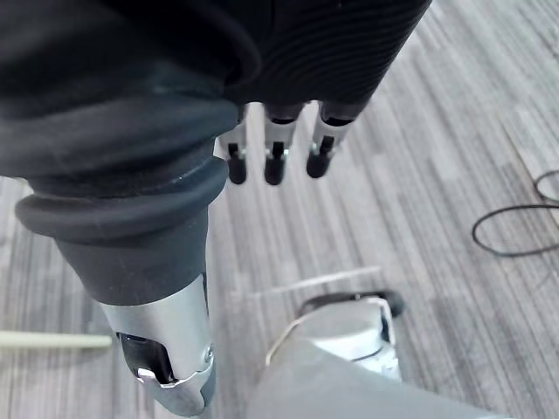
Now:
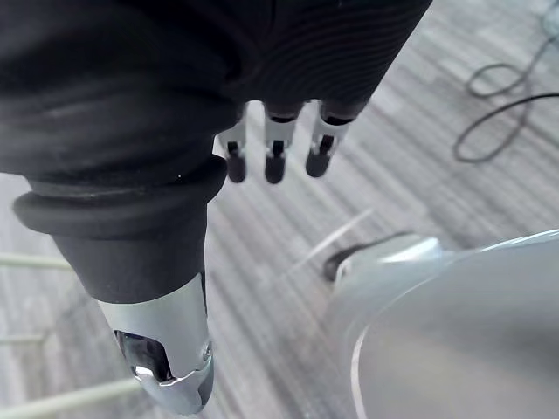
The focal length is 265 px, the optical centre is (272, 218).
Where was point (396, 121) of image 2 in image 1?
[444, 189]
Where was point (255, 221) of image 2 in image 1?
[256, 225]
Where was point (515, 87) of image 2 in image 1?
out of view
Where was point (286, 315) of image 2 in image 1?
[245, 335]
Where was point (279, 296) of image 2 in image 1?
[247, 313]
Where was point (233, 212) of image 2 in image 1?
[238, 206]
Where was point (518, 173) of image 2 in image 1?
[543, 301]
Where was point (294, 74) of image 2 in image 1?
on the gripper
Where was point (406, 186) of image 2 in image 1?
[423, 261]
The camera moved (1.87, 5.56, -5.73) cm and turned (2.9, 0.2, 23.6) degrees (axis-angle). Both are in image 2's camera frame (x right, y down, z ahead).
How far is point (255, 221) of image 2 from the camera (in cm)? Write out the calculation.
In image 1: (256, 225)
Lens distortion: small
With the camera's turn undone = (256, 225) rotated by (-2.9, -0.2, -23.6) degrees = (262, 244)
Parallax in y = 244 - 221 = 23 px
Pixels from centre = 244 - 218 = 26 px
Depth = (focal length × move down - pixels from centre × move ahead) / parallax = (265 × 5.56 - 26 × (-5.73)) / 23 = (1473.4 - (-148.98)) / 23 = 1622.38 / 23 = 70.5 cm
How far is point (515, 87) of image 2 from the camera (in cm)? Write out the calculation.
In image 1: out of view, so can't triangulate
Depth by eye ≈ 56.1 cm
